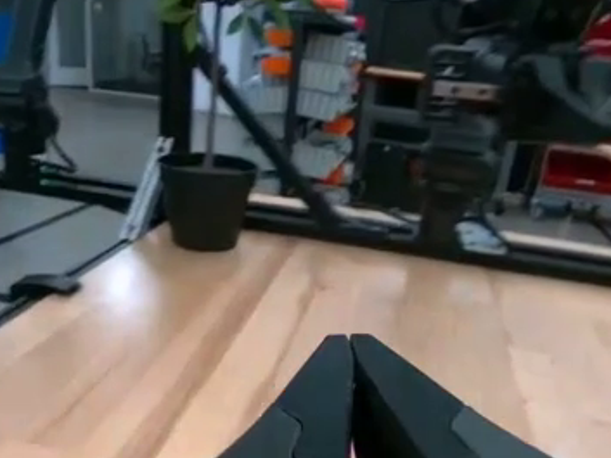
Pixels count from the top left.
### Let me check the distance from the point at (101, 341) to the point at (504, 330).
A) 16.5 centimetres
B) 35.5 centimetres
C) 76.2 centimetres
B

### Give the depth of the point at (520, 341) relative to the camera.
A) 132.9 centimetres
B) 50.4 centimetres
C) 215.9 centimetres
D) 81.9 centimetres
B

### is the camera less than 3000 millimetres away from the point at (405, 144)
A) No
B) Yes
A

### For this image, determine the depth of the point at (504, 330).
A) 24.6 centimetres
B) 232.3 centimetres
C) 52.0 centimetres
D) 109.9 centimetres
C

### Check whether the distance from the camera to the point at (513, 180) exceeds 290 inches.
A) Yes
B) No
B

